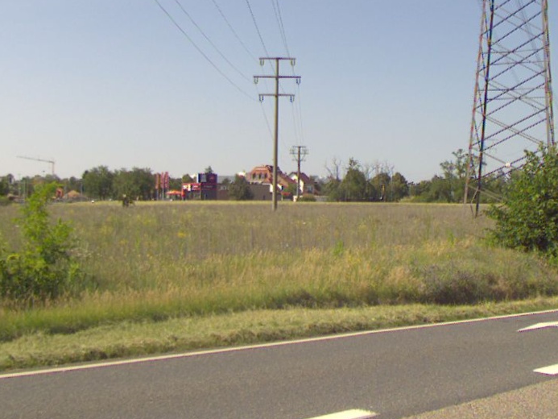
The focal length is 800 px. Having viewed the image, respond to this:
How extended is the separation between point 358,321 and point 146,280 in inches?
184

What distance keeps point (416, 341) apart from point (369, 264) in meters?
7.47

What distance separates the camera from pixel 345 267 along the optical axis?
18.0 metres

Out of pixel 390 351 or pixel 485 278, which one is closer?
pixel 390 351

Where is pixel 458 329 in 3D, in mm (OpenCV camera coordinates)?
(2678, 1715, 11893)

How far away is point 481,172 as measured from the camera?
64.2 m

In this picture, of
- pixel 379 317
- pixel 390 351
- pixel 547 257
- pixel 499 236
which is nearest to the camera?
pixel 390 351

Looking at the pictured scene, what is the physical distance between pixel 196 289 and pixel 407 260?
584cm

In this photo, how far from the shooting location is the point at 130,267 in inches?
667

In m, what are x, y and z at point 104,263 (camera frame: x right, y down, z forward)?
(-3.36, 1.00, 15.38)

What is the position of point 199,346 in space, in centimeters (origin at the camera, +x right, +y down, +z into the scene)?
(-98, 163, 981)

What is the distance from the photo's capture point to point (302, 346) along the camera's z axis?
391 inches

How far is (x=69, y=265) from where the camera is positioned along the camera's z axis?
1480 centimetres

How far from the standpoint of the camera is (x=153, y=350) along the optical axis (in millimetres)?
9474

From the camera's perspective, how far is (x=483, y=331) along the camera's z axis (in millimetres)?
11629

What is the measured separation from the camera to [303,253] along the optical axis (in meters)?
20.8

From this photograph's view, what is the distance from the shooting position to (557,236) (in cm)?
2364

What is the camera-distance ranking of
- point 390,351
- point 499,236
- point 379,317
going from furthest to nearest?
point 499,236
point 379,317
point 390,351

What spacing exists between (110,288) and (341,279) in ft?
14.5

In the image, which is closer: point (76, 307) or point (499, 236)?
point (76, 307)

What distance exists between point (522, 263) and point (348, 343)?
12.7 meters

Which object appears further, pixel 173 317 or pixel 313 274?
pixel 313 274

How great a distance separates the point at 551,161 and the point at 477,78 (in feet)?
116
